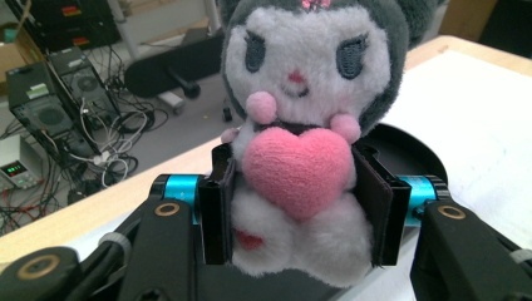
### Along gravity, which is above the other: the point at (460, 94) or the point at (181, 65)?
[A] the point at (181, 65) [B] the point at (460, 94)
A

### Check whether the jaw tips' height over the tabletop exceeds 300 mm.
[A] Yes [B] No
B

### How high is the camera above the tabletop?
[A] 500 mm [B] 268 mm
B

